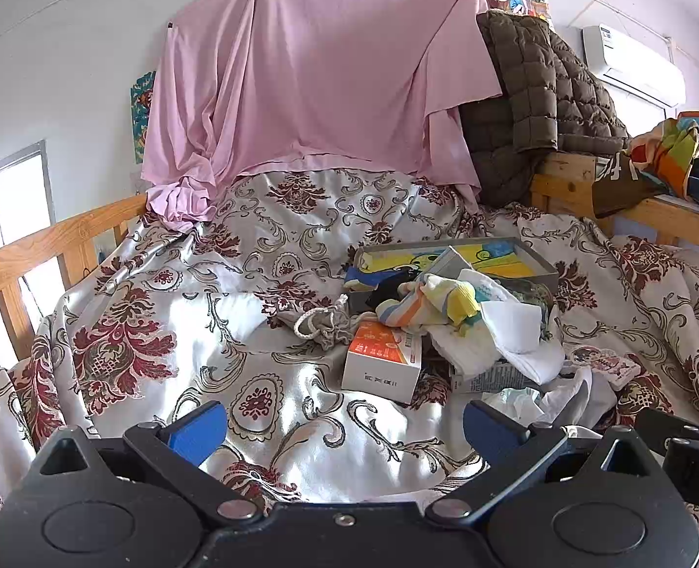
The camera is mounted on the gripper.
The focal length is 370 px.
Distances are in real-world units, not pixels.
The point at (456,20) lies at a distance from the point at (316,408) of about 50.1 in.
The point at (456,20) sits 38.4 in from the camera.
From the lens, the point at (252,209) is about 34.3 in away.
In this photo, of the point at (316,408) and the point at (303,38), the more distant one is the point at (303,38).
From the camera's viewpoint, the closer of the point at (600,422) and the point at (607,68) is the point at (600,422).
In this image, the depth of the point at (186,264) is roughly 23.1 in.
